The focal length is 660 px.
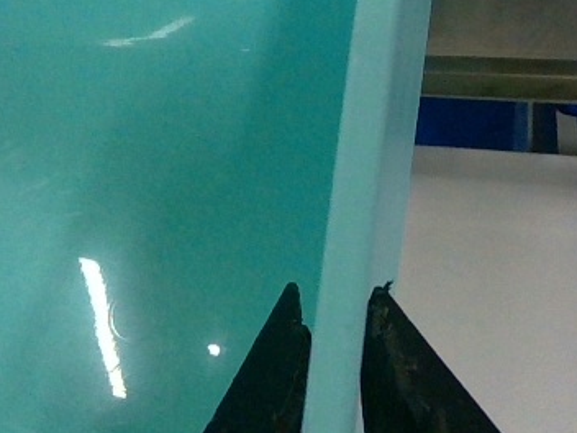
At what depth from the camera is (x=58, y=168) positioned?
18.3 centimetres

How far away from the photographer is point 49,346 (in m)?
0.176

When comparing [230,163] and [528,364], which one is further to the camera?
[528,364]

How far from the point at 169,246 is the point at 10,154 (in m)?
0.057

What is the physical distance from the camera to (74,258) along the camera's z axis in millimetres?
178

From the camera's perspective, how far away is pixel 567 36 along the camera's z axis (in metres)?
0.389

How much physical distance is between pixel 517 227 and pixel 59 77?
35.9 centimetres

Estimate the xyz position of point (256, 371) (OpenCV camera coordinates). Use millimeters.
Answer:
(-4, 18, 79)

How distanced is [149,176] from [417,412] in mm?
118

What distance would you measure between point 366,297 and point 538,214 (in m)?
0.418

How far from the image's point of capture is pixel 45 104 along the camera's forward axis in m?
0.186

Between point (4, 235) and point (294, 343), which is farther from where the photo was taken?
point (4, 235)

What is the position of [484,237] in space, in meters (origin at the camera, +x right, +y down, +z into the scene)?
(0.135, 0.014, 0.462)

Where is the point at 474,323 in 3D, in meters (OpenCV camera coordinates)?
(0.117, 0.067, 0.426)

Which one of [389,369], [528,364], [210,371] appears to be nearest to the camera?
[389,369]

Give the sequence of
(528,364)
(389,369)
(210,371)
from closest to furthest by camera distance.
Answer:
(389,369) → (210,371) → (528,364)

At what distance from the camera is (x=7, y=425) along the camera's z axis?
17.5cm

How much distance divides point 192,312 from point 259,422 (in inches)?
3.89

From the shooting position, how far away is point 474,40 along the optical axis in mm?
405

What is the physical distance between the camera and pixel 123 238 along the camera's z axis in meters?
0.176

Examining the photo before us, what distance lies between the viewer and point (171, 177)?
17.5 cm

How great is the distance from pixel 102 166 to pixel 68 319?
0.042 meters

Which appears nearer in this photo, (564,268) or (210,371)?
(210,371)
